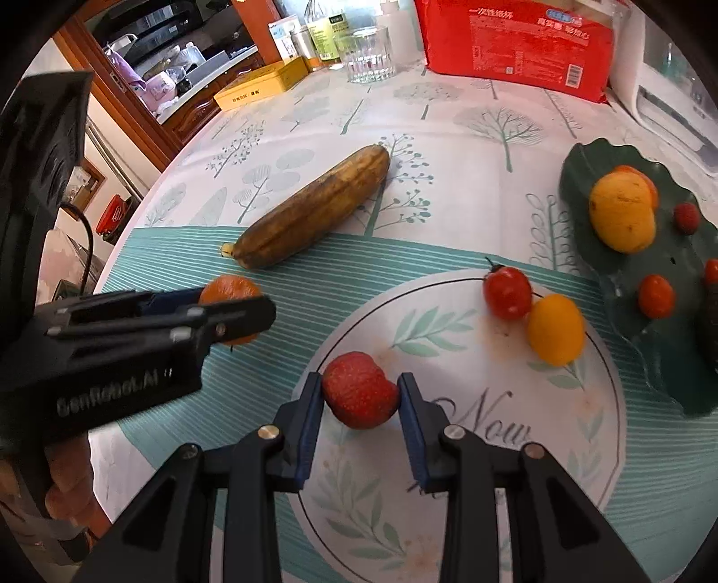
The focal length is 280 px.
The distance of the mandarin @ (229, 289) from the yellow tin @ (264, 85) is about 467 mm.
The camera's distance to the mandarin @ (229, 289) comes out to 136 mm.
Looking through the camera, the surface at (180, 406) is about 168 mm away.
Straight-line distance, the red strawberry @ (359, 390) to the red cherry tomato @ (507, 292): 87 mm.
